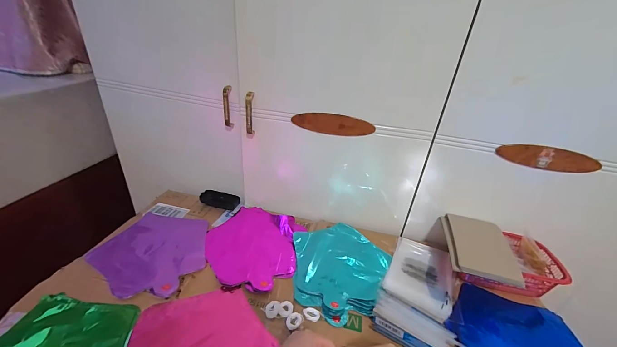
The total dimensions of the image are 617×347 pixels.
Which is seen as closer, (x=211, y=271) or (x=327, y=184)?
(x=211, y=271)

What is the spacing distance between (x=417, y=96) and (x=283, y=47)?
36.3 centimetres

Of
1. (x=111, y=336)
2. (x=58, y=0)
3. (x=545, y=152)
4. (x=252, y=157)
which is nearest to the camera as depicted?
(x=111, y=336)

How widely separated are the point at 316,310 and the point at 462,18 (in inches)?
27.39

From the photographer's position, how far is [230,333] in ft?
1.534

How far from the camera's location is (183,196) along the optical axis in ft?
2.699

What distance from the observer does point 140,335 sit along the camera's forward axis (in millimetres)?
449

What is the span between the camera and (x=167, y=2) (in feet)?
3.284

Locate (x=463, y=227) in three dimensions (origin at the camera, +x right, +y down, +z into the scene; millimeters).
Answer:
(350, 122, 614)

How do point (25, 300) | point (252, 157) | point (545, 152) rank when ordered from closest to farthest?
point (25, 300) < point (545, 152) < point (252, 157)

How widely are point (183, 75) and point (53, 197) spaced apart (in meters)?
0.641

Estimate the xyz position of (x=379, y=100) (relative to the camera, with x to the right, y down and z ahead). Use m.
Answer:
(0.190, -0.196, 0.728)

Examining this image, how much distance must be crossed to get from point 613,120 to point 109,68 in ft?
5.982

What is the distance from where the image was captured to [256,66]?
667 millimetres

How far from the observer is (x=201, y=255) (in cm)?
61.0

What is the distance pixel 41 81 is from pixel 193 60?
536 millimetres

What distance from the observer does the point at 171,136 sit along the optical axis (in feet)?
3.823

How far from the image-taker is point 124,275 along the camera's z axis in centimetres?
54.5

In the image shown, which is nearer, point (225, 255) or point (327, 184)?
point (225, 255)

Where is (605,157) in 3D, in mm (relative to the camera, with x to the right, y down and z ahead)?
(1172, -63, 1073)

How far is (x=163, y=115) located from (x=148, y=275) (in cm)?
77.0

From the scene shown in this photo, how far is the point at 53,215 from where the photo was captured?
74.7 centimetres

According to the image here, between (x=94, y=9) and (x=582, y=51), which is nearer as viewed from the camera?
(x=94, y=9)
